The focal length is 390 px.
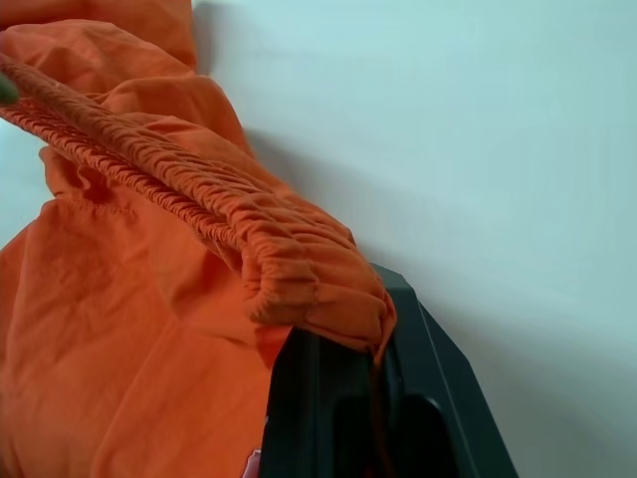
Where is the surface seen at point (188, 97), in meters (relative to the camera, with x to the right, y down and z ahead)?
(-0.047, -0.054, 0.148)

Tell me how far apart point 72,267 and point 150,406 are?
0.280 feet

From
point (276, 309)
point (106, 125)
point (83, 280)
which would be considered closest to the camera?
point (276, 309)

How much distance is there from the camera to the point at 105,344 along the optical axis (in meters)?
0.154

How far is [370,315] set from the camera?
0.205 feet

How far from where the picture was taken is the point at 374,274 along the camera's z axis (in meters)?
0.068

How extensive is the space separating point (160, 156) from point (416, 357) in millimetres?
59

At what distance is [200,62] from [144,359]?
8.10 inches

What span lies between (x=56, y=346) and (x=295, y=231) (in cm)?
14.8

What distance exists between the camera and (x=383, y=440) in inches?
2.39

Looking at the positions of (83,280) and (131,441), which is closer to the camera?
(131,441)

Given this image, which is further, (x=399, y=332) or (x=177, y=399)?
(x=177, y=399)

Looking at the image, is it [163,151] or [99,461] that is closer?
[163,151]

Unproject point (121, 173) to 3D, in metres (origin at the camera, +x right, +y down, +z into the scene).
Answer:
(-0.040, -0.014, 0.082)

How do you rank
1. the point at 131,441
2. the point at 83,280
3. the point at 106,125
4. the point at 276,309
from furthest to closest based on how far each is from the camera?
the point at 83,280 → the point at 131,441 → the point at 106,125 → the point at 276,309

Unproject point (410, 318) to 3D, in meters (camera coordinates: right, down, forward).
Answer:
(0.017, 0.014, 0.067)

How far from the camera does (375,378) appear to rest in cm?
6.2

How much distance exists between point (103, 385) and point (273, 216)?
4.69 inches

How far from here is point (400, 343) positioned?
62 mm

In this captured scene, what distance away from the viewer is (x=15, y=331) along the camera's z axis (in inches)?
6.67

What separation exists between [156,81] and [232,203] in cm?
10.2

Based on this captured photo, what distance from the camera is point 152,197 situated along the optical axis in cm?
7.8

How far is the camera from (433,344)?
63 mm
